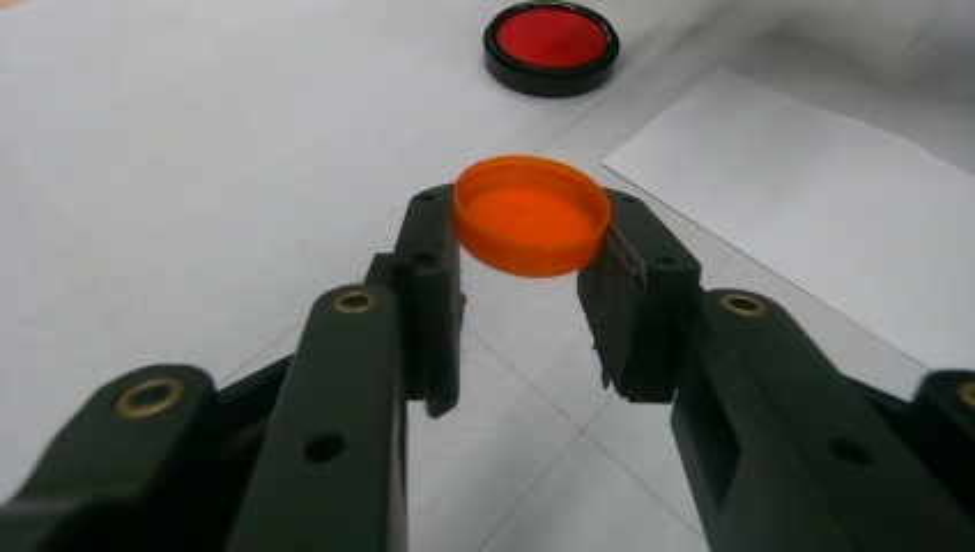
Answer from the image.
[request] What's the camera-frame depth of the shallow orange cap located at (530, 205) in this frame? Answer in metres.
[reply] 0.108 metres
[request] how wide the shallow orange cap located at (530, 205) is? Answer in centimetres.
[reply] 3.2 centimetres
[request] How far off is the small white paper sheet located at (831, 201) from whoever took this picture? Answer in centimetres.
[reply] 20.4 centimetres
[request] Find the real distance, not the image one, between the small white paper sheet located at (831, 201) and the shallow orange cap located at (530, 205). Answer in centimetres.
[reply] 16.5 centimetres
